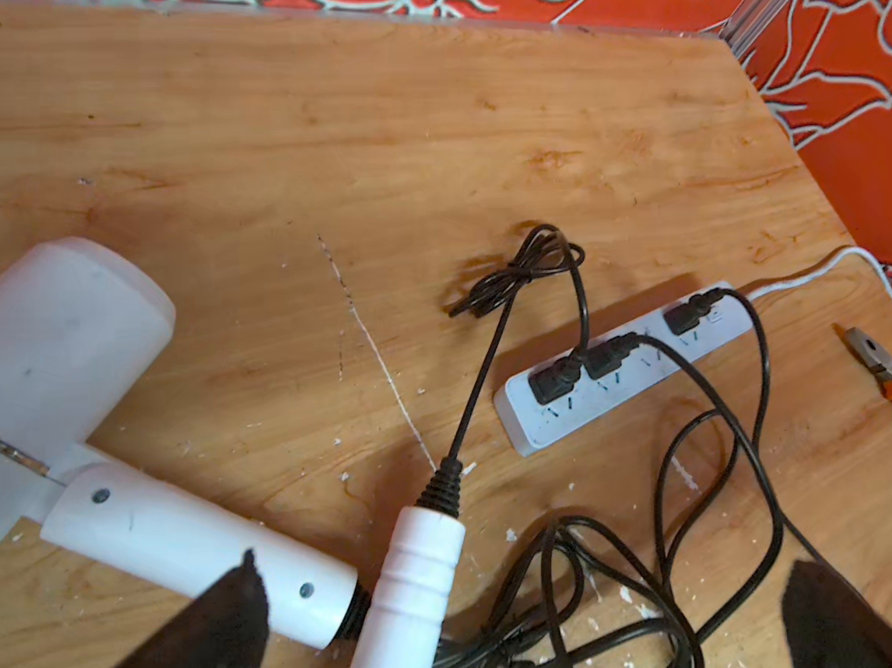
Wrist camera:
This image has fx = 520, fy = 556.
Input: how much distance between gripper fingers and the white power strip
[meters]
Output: 0.225
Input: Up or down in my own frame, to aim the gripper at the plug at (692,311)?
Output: down
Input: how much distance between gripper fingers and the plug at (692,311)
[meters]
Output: 0.311
